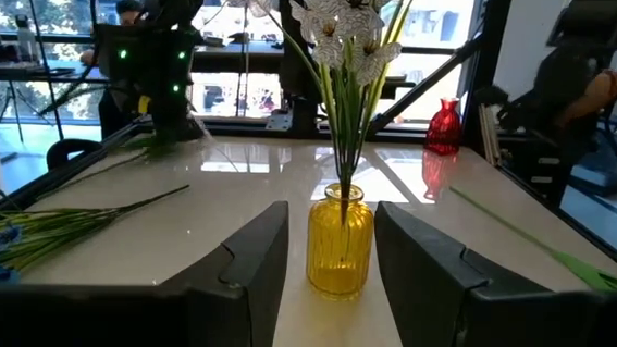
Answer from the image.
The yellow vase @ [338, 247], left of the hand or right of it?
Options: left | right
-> right
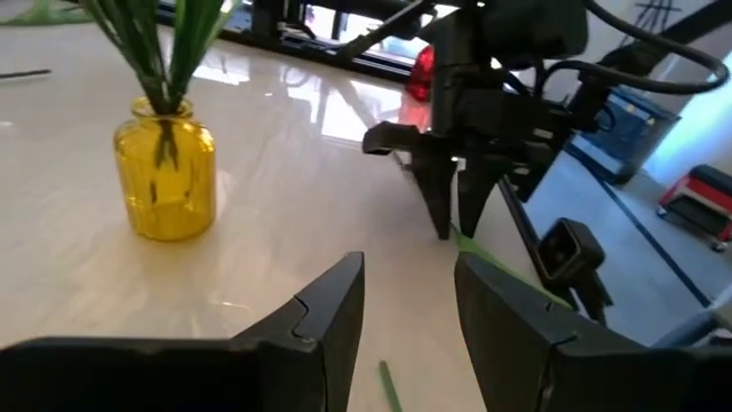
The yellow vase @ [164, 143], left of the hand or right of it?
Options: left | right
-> left
